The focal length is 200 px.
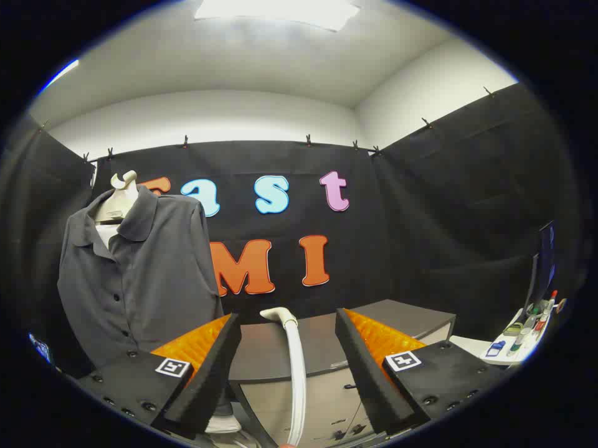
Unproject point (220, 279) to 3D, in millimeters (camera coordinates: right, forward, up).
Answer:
(-393, 935, -316)

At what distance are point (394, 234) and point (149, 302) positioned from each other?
135.6 centimetres

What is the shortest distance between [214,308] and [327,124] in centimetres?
238.6

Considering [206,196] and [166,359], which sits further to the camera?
[206,196]

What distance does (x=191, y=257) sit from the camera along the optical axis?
348mm

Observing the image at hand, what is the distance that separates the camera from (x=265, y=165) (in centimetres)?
116.4

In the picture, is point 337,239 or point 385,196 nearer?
point 337,239

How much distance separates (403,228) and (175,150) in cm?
158.8

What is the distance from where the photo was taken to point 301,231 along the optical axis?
1.115 metres

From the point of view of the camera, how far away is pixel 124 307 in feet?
0.846

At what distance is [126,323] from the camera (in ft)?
0.805

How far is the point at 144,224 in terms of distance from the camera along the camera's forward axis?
0.328 m

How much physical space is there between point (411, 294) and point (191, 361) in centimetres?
138.3

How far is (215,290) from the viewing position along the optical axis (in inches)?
13.58

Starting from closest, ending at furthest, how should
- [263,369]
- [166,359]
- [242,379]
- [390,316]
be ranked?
[166,359], [242,379], [263,369], [390,316]

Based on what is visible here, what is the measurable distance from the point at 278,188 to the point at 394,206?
2.599ft

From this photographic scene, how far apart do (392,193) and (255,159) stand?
0.939m

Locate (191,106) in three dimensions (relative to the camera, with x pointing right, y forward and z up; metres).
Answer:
(-1.102, 1.594, 1.465)

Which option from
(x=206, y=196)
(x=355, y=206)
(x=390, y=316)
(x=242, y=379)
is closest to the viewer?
(x=242, y=379)

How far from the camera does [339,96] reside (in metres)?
2.117

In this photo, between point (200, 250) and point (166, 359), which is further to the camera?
point (200, 250)

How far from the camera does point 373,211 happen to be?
1.289 m

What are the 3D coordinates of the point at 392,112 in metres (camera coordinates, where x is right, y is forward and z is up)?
(1.042, 1.749, 1.410)
